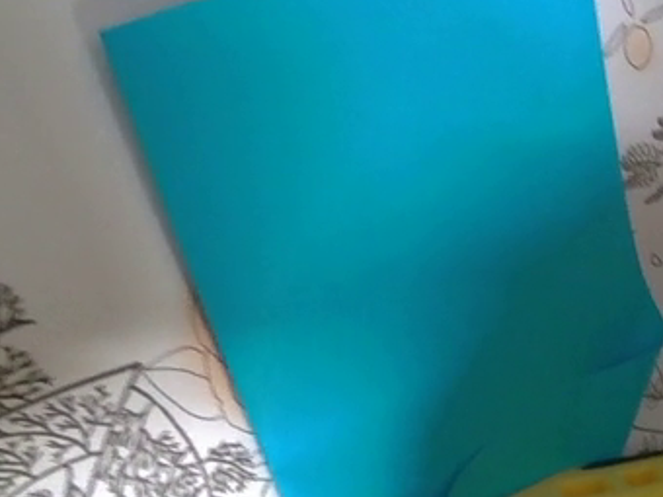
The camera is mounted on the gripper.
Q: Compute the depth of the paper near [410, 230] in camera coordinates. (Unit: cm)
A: 14.1 cm.
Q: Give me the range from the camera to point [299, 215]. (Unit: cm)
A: About 12.9 cm from the camera.
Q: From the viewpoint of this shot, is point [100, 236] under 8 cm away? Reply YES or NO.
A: NO
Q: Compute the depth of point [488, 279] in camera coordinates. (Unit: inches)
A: It's 6.0 in away.
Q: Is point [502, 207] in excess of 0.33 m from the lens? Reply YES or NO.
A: NO
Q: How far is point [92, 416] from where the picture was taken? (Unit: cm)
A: Depth: 11.5 cm.
